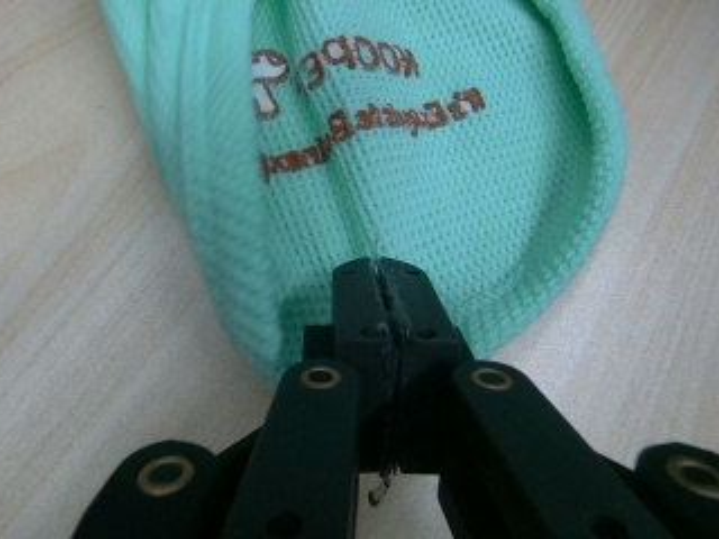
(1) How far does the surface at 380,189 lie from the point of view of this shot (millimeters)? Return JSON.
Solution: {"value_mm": 100}
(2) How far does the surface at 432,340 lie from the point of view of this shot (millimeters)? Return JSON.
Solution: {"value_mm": 75}
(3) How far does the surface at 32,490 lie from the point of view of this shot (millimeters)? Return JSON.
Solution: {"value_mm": 96}
